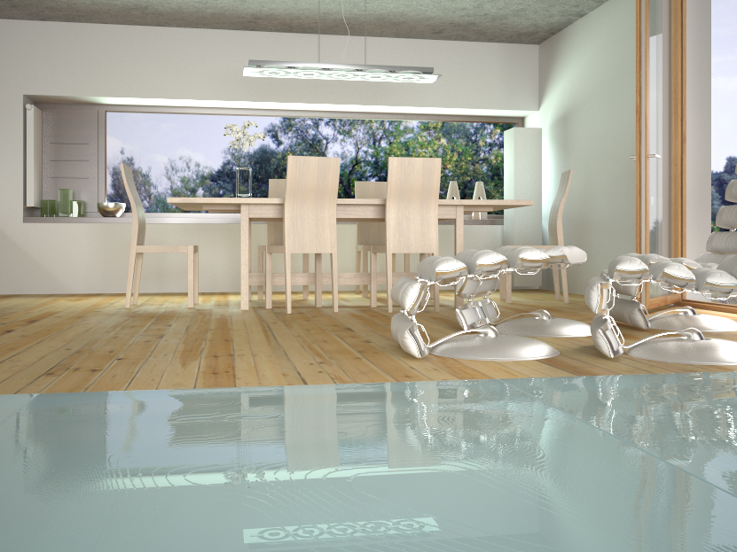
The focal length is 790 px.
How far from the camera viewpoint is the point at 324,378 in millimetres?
2620

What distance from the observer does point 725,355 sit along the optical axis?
2.96 meters

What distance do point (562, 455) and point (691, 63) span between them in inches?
193

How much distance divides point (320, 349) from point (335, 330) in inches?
29.8

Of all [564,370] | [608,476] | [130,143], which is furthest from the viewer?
[130,143]

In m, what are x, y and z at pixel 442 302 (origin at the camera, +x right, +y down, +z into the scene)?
(0.57, 0.20, 6.03)

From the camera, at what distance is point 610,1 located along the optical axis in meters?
6.34

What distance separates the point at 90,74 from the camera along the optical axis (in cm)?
704

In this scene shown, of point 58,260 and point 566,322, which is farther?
point 58,260

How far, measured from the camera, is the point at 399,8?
6583mm

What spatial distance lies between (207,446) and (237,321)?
2.85 meters

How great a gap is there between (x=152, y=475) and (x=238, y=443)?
27 centimetres

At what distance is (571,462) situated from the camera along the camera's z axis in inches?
63.9

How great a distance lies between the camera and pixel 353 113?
789 centimetres

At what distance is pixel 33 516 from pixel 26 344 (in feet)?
7.95

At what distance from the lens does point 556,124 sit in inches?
292

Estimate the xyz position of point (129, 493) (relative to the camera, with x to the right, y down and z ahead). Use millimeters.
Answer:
(-427, 388, 1421)

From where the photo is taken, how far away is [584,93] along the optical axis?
6842 millimetres

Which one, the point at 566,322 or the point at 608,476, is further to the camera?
the point at 566,322

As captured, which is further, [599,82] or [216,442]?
[599,82]

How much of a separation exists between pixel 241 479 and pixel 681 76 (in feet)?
17.1

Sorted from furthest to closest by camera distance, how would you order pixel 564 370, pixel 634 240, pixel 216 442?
1. pixel 634 240
2. pixel 564 370
3. pixel 216 442

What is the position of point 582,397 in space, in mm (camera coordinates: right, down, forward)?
(621, 353, 2304)
